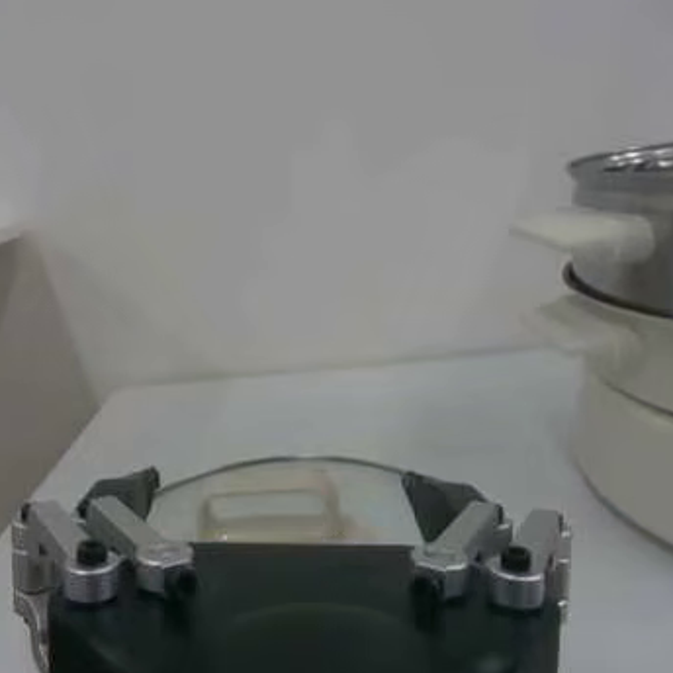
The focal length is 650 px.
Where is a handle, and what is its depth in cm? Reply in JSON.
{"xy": [599, 235], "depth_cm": 34.6}
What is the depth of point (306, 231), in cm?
69.9
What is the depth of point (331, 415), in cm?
61.5
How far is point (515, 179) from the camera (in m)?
0.67
